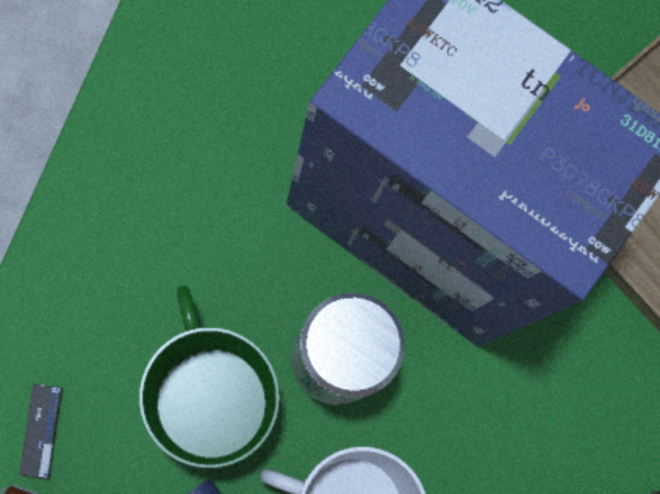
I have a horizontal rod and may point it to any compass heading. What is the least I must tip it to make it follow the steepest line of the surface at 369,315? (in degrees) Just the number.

0

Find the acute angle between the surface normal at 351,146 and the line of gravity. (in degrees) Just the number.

90

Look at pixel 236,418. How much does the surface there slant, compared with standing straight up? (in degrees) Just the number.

90

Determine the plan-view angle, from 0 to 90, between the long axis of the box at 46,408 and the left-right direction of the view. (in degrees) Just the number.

83

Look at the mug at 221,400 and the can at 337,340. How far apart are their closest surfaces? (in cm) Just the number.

1.8

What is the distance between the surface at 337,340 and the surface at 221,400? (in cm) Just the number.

14.1

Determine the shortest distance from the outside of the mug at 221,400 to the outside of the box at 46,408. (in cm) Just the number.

6.8

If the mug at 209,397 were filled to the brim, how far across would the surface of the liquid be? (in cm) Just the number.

8.7

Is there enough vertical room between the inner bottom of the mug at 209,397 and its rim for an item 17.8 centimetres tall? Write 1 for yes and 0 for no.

0

